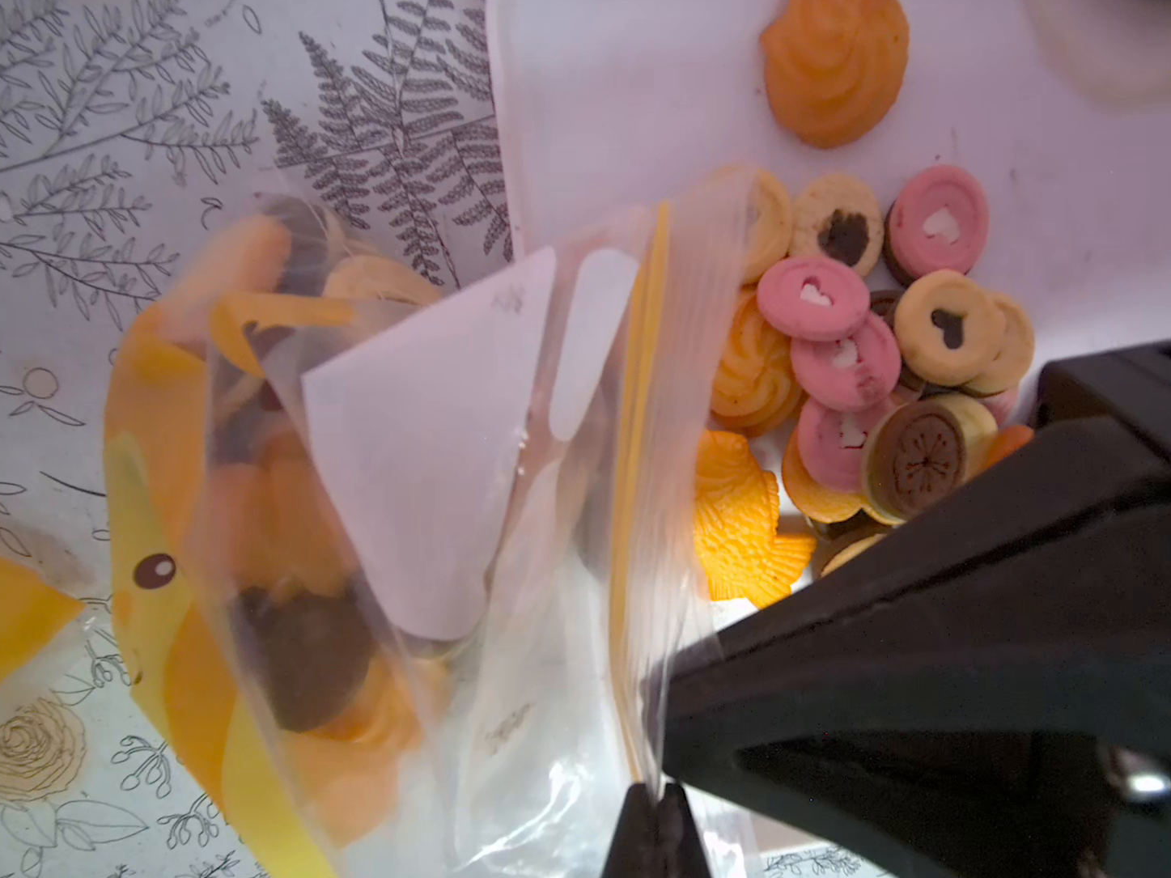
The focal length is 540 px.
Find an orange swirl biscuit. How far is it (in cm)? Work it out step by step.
Position in the image: (833, 46)
Edge pixels: (765, 69), (905, 69)
Span in pixels = 905 − 765 = 140 px
True span ≈ 3.9 cm
Distance = focal length × true span ÷ span in pixels = 540 × 3.9 ÷ 140 = 15.0 cm
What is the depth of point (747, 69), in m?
0.156
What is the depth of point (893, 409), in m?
0.155
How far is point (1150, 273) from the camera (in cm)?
17.8
